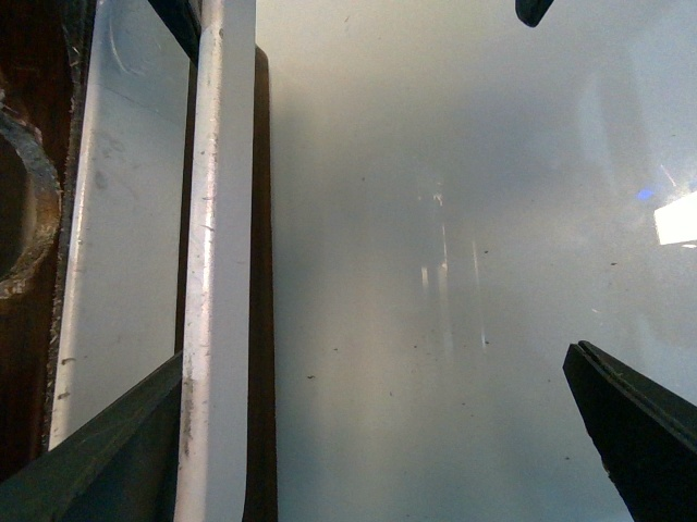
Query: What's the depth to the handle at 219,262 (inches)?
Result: It's 3.4 inches away.
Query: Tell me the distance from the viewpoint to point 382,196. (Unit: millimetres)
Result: Close to 263 millimetres.
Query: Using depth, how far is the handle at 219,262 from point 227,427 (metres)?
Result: roughly 0.032 metres
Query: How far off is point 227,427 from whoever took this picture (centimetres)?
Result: 8.4 centimetres, roughly.
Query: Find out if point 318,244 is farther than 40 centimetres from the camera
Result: No.
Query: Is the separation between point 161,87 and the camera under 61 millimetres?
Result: No.
